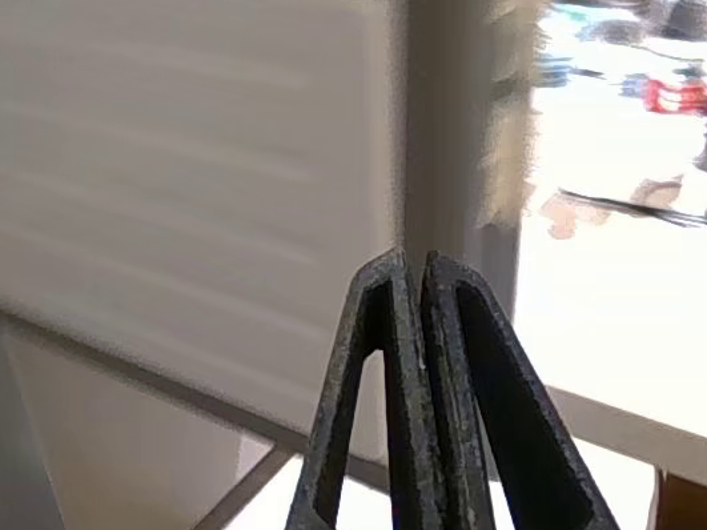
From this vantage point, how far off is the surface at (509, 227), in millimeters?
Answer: Estimated at 489 millimeters.
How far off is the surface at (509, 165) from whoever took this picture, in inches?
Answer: It's about 18.3 inches away.
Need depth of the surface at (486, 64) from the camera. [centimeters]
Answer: It's about 40.7 centimeters away.
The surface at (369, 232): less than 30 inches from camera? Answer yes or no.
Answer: yes
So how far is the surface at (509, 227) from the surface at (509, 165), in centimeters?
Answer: I'd say 4.0 centimeters.
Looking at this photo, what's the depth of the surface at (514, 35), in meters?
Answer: Maybe 0.426 meters.
